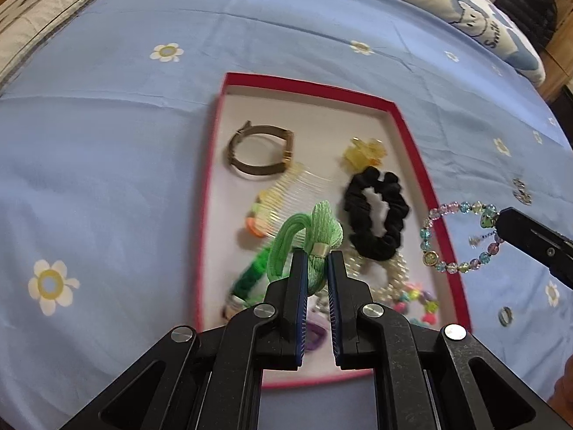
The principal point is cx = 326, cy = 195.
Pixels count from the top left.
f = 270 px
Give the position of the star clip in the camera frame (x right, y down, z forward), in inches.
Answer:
(1.9, -1.5, 10.3)
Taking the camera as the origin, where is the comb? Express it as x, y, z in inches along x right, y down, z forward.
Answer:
(-1.1, 0.0, 9.1)
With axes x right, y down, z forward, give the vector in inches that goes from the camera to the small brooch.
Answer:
(14.8, 0.0, 15.3)
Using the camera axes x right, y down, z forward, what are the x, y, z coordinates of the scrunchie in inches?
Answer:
(2.0, 0.9, 8.8)
